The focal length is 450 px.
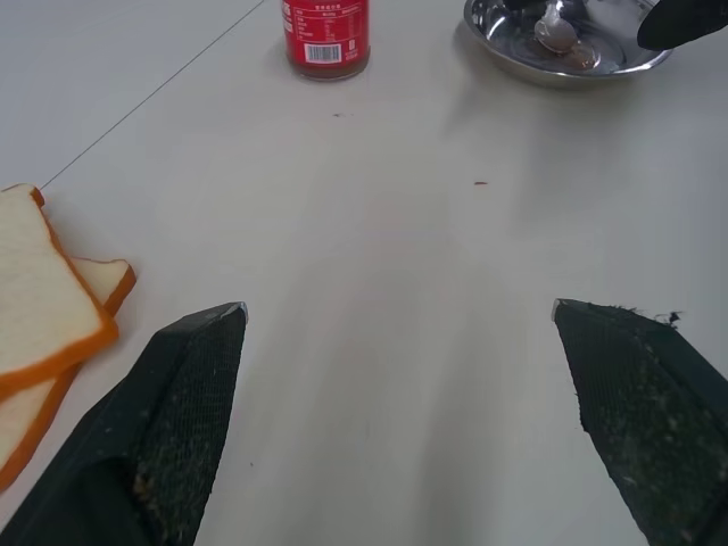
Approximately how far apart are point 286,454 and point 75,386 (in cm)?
9.6

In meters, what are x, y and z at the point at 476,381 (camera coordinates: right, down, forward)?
(0.045, 0.042, 0.183)

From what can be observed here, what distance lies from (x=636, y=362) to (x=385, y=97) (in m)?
0.268

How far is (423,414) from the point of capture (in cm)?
17.6

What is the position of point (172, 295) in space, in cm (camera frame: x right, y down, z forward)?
(-9.2, 0.8, 21.1)

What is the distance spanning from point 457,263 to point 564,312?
11.9cm

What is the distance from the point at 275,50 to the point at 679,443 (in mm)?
357

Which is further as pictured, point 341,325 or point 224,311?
point 341,325

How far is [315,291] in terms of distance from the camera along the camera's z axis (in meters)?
0.207

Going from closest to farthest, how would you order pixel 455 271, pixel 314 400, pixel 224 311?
pixel 224 311 < pixel 314 400 < pixel 455 271

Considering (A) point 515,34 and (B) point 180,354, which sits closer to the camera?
(B) point 180,354

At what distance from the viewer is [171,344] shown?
73 millimetres

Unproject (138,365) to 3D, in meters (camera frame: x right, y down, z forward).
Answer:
(-0.035, 0.013, 0.069)

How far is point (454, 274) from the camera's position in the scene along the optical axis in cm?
20.9

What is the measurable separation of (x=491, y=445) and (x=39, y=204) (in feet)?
0.820

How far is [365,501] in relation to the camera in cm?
15.9

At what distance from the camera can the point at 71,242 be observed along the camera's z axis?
9.02 inches

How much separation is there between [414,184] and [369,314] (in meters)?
0.088

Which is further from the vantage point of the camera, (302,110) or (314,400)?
(302,110)

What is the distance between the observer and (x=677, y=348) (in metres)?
0.068

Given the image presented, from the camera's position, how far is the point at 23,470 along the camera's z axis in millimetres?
168

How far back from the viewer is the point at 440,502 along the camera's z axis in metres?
0.159

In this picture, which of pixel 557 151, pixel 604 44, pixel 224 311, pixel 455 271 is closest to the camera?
pixel 224 311
